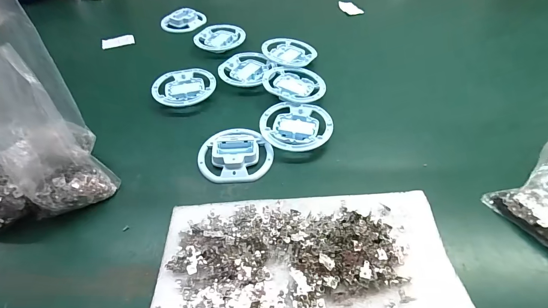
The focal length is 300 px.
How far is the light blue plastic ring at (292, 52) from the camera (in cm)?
58.7
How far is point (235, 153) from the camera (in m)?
0.41
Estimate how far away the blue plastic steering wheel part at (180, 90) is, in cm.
52.4
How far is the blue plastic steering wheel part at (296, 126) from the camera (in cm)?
45.2
